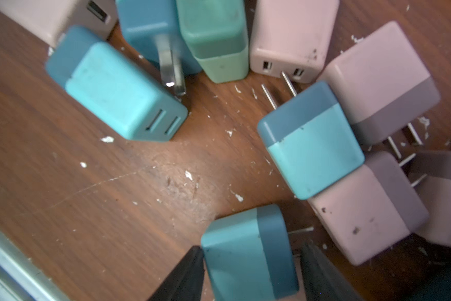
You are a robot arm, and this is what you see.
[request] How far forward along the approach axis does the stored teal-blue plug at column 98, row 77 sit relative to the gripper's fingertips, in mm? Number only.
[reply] 24
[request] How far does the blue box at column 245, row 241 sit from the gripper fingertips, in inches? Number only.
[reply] 0.4
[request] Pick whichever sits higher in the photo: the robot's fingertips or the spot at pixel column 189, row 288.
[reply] the robot's fingertips
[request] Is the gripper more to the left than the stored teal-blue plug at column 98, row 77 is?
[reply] no
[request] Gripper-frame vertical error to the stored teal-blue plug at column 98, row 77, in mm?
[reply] up by 83
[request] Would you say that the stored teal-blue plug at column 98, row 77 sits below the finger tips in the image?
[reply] no
